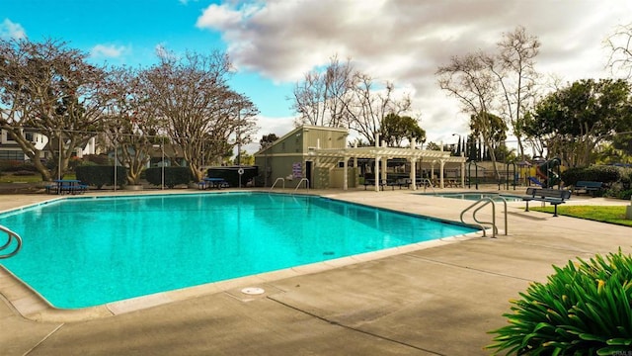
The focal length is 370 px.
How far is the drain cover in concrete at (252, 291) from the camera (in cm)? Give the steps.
Endpoints: (240, 291), (265, 291)
Actual size: about 25.9 cm
Apparent size = 265 - 240 = 25 px
Distance = focal length * actual size / apparent size = 370 * 25.9 / 25 = 383.3 cm
